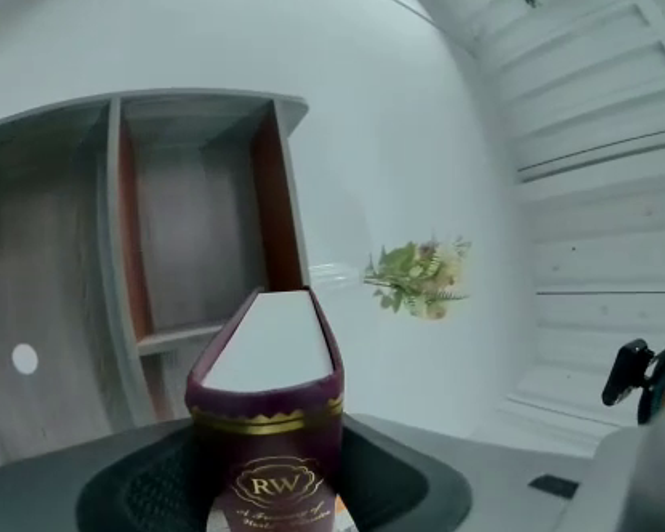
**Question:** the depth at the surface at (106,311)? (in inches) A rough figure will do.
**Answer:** 10

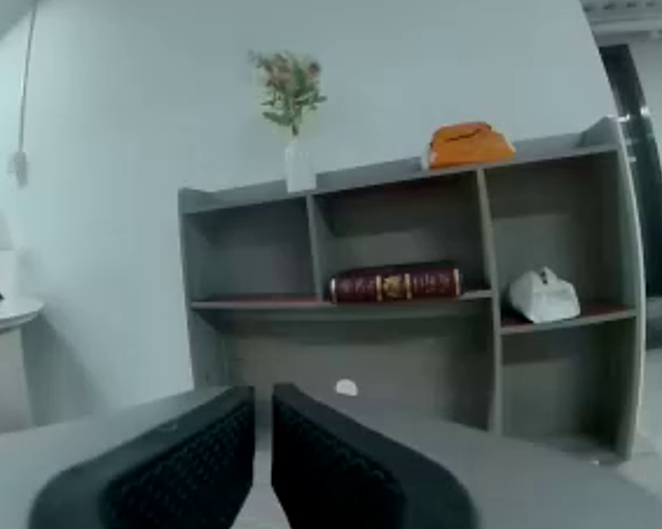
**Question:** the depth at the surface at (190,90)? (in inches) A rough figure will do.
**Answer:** 35

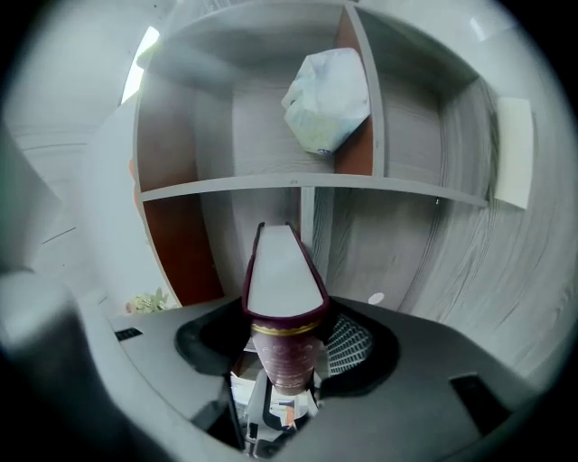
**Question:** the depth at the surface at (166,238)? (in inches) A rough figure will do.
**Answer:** 7

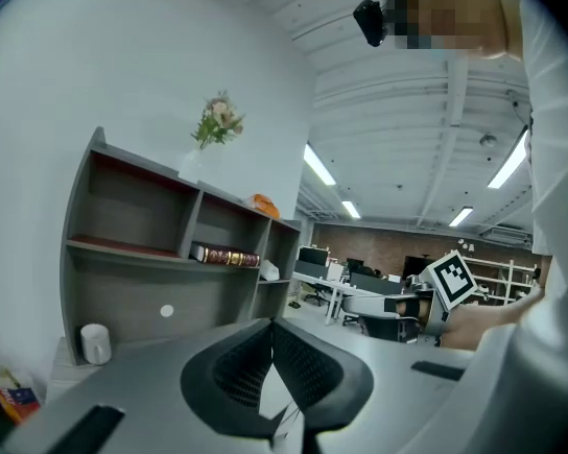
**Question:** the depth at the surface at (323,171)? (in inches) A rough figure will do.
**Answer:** 98

